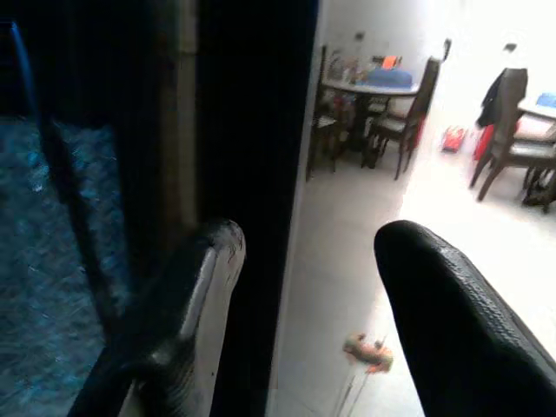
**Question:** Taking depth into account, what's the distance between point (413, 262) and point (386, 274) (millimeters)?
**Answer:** The distance is about 15 millimetres.

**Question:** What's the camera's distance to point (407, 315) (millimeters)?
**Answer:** About 83 millimetres from the camera.

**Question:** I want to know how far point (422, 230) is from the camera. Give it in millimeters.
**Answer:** Approximately 88 millimetres.

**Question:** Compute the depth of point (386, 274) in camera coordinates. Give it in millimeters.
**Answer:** 96 millimetres.

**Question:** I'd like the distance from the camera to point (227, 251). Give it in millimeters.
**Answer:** 83 millimetres or so.

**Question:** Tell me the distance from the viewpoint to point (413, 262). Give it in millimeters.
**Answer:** Looks like 83 millimetres.

